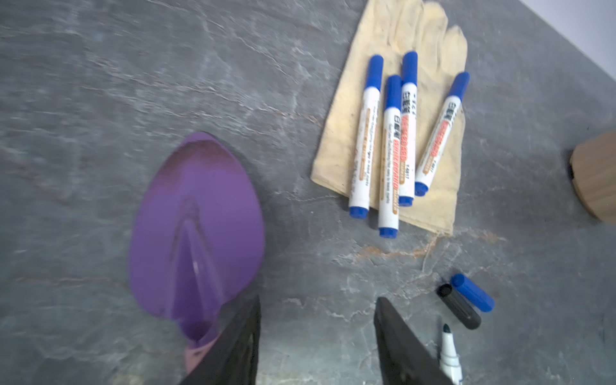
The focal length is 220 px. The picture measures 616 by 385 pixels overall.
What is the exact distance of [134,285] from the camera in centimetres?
11.0

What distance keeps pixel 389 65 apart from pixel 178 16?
0.18 metres

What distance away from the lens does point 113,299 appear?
4.47 inches

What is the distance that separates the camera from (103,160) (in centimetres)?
12.6

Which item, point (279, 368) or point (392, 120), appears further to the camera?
point (392, 120)

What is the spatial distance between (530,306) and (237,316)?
28.0 centimetres

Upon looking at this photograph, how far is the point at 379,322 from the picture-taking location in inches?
3.29

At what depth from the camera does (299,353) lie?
136 mm

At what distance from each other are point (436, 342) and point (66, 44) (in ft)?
1.04

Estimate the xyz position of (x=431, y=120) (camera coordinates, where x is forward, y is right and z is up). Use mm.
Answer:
(210, 116, 62)

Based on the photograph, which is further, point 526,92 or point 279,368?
point 526,92

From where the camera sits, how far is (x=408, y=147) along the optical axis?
0.584 feet

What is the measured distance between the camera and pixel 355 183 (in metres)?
0.16

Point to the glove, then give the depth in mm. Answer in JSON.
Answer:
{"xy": [394, 33], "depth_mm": 219}

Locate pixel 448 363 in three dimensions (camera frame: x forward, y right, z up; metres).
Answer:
(0.157, 0.099, -0.118)

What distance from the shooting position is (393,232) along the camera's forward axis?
156 millimetres

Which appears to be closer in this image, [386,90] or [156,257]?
[156,257]

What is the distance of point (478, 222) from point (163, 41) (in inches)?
11.93
